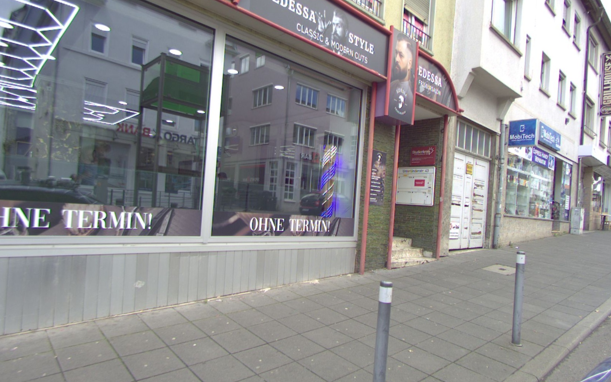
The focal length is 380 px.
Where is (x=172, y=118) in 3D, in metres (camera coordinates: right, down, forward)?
(-7.82, -4.10, 21.69)

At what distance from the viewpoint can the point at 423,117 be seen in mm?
8604

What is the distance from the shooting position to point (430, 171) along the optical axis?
8.40 metres

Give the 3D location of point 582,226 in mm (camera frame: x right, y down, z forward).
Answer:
(11218, 1400, 15744)

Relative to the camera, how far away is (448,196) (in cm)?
852

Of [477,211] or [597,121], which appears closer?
[477,211]

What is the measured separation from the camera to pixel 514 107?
1105 cm

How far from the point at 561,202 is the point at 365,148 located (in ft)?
44.3

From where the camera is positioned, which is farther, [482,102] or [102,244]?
[482,102]

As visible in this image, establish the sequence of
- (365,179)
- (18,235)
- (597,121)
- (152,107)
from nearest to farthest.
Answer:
(18,235), (365,179), (152,107), (597,121)

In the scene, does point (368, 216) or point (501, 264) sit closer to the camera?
point (368, 216)

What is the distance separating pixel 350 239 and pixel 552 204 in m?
11.4

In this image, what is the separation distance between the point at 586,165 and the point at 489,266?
15.0 meters

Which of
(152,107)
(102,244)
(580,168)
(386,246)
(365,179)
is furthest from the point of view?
(580,168)

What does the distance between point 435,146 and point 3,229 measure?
7615mm

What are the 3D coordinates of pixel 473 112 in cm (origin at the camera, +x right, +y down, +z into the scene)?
(402, -182, 926)

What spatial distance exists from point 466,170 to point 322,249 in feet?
17.6

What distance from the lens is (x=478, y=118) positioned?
30.9 feet

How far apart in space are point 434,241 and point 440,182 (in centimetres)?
123

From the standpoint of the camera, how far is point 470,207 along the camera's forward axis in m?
9.66

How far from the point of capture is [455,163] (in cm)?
898

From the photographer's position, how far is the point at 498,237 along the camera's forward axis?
1036 centimetres

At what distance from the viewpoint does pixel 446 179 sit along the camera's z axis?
8.49 m
